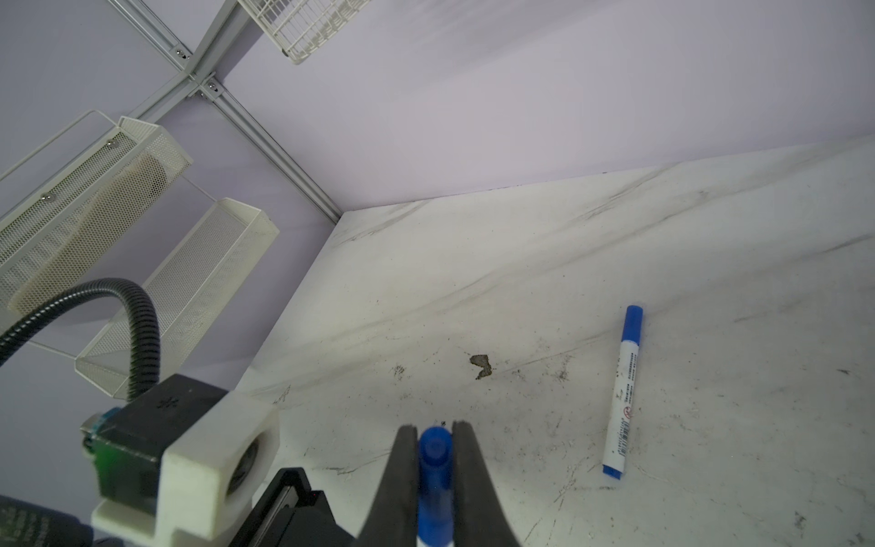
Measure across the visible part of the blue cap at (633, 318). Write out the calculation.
Physical size: about 3.2 cm
Edge pixels: (630, 340), (635, 305)
Apparent size = sqrt((635 - 630)^2 + (340 - 305)^2) = 35 px
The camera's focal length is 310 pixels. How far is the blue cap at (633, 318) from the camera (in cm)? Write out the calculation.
Distance = focal length * physical size / apparent size = 310 * 3.2 / 35 = 28.3 cm
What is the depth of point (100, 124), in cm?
50.1
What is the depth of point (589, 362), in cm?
29.2
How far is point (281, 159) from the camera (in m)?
0.714
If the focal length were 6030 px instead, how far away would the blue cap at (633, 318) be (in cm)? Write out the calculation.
Distance = focal length * physical size / apparent size = 6030 * 3.2 / 35 = 551.3 cm
